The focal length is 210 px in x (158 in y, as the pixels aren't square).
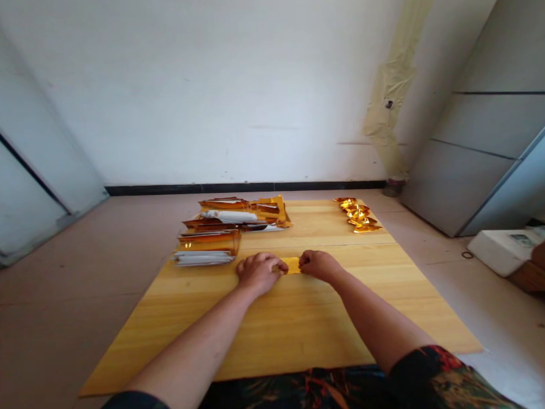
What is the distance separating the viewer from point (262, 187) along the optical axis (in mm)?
1917

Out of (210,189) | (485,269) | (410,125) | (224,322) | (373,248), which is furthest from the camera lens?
(210,189)

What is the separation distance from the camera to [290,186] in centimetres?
198.3

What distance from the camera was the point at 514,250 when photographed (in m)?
0.888

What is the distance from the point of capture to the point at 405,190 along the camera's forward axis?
1.725 meters

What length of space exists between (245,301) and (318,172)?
5.079ft

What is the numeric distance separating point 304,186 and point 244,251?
1.502 m

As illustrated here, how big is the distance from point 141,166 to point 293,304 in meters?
1.860

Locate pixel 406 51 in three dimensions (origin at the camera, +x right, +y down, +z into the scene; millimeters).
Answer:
(830, -1270, 1099)

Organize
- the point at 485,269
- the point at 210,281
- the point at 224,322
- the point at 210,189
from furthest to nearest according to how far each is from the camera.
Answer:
the point at 210,189 > the point at 485,269 > the point at 210,281 > the point at 224,322

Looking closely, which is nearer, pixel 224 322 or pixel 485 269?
pixel 224 322

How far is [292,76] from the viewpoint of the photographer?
1.298 metres

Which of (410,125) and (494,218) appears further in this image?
(410,125)

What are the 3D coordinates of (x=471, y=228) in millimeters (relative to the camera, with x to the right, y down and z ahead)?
(1344, 221, 1237)

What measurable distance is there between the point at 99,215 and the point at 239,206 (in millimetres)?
1534

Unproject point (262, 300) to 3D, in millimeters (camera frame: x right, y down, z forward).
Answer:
(-17, 257, 450)

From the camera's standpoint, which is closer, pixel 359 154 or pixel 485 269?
pixel 485 269

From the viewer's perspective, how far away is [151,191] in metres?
1.958

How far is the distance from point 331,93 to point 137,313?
1.699 m

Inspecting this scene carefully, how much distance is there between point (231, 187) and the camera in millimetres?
1928

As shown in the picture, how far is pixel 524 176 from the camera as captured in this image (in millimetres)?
910

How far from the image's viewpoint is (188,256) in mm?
491

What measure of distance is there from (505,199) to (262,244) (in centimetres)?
147.9
